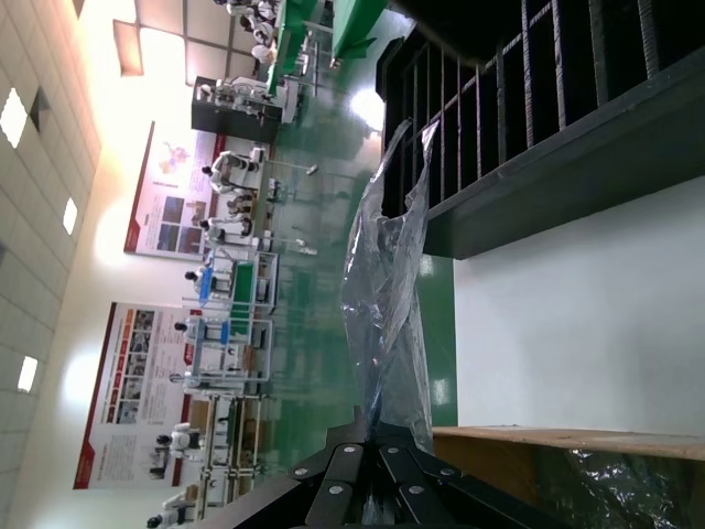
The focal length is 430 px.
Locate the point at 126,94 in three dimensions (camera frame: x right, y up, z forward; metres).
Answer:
(-4.318, 3.250, 8.277)

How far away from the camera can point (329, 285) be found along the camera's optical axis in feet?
14.08

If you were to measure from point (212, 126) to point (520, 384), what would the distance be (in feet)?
28.06

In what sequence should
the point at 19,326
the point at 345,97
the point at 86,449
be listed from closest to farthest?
the point at 345,97
the point at 19,326
the point at 86,449

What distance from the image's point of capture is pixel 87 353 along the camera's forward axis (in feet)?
22.55

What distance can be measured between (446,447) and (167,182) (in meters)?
8.52

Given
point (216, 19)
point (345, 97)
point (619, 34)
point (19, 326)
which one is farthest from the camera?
point (216, 19)

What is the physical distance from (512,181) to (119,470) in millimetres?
7903

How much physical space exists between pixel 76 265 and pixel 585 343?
8.29 metres

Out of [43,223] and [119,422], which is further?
[119,422]

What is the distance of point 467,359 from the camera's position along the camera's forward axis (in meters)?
0.65

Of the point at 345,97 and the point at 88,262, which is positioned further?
the point at 88,262

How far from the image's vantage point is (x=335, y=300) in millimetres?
4029

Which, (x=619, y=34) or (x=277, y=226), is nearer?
(x=619, y=34)

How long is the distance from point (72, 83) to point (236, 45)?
3.06 m

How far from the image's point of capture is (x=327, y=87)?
557.0 centimetres

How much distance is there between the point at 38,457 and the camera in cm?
628.6

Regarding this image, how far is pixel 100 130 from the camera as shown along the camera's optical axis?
302.95 inches

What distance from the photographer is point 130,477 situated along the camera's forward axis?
660.1 centimetres

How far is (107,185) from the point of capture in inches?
303.60

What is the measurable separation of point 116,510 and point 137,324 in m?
2.80

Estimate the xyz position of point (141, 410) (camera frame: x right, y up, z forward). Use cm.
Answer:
(-334.5, -237.9, 689.8)

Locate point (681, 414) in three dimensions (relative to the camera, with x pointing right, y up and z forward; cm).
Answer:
(27.9, -12.8, 36.0)
